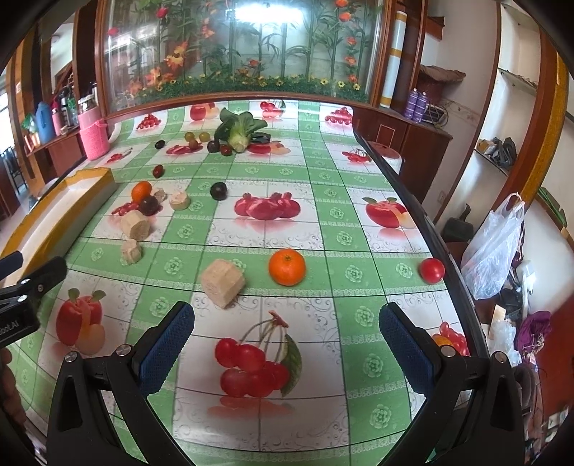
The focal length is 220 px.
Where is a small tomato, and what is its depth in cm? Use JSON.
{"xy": [431, 271], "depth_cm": 20.8}
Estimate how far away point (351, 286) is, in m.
0.213
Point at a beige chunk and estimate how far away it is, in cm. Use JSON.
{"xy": [222, 283], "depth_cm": 17.1}
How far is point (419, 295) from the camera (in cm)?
20.7
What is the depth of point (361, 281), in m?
0.218
